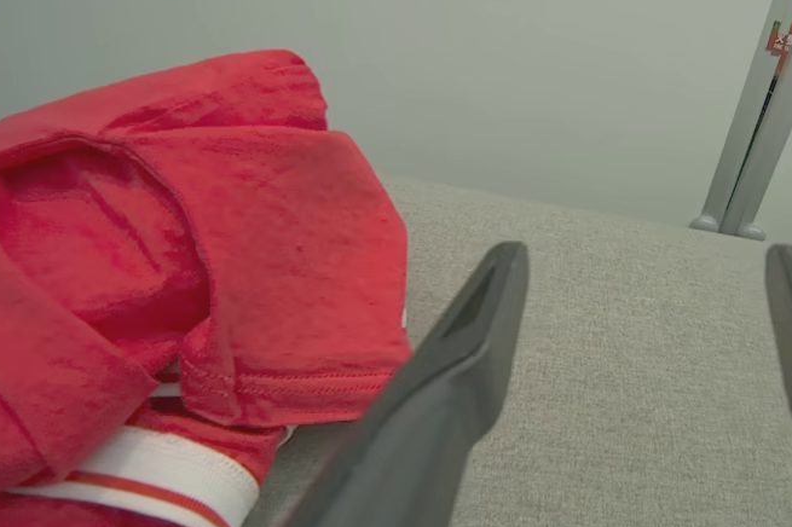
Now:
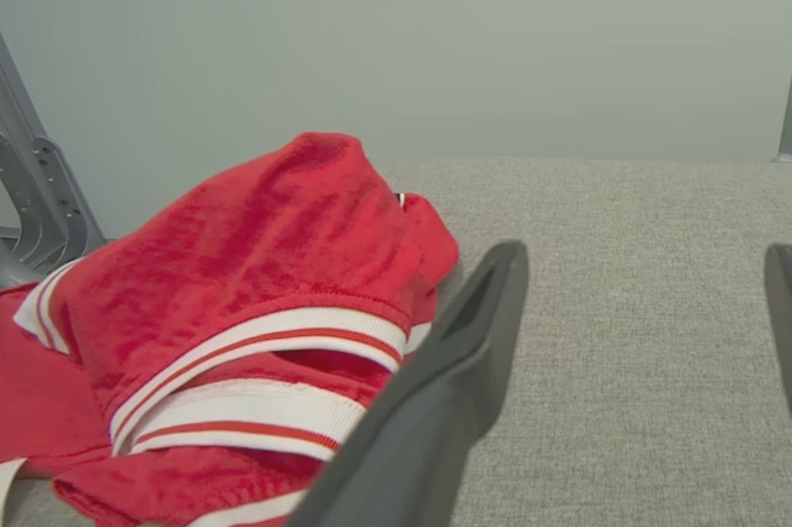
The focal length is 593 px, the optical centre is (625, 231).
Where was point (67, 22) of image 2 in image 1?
out of view
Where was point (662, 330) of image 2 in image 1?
[570, 399]
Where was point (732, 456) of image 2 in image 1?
out of view
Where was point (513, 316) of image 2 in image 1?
on the gripper
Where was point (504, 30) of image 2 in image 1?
[452, 48]
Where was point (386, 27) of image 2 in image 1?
[327, 20]
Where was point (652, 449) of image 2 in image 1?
[546, 526]
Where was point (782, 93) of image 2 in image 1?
[713, 157]
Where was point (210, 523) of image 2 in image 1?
out of view
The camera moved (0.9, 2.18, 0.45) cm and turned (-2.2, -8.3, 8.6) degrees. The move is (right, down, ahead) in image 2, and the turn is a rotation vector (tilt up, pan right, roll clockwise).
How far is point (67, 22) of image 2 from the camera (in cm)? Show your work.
In image 1: out of view, so can't triangulate
Depth: about 66.8 cm
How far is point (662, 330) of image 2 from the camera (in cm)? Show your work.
In image 1: (570, 399)
Lens distortion: small
With the camera's turn undone = (570, 399) rotated by (2.2, 8.3, -8.6) degrees = (680, 375)
Parallax in y = 375 - 330 = 45 px
Pixels from centre = 375 - 231 = 144 px
Depth = (focal length * move down - pixels from centre * move ahead) / parallax = (593 * 2.18 - 144 * 0.45) / 45 = (1292.74 - 64.8) / 45 = 1227.94 / 45 = 27.3 cm
